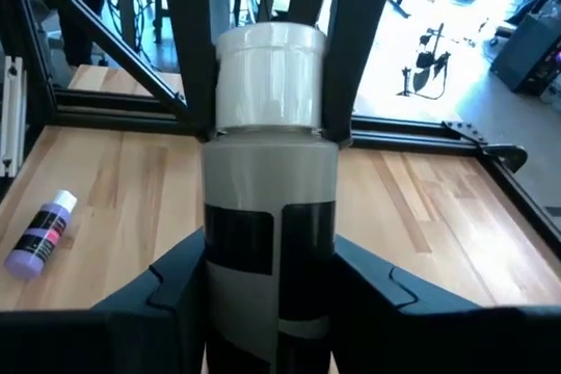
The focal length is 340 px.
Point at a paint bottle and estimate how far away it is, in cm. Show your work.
Position in the image: (28, 256)
Edges: (16, 276), (71, 194)
Size in pixels = sqrt((71 - 16)^2 + (276 - 194)^2) = 99 px
Physical size ≈ 10.2 cm
Depth = focal length * physical size / size in pixels = 340 * 10.2 / 99 = 35.0 cm
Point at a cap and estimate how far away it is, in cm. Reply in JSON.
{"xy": [65, 198], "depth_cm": 38.3}
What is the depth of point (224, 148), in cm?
7.2
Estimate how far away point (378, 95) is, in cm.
69.1
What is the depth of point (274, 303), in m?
0.074
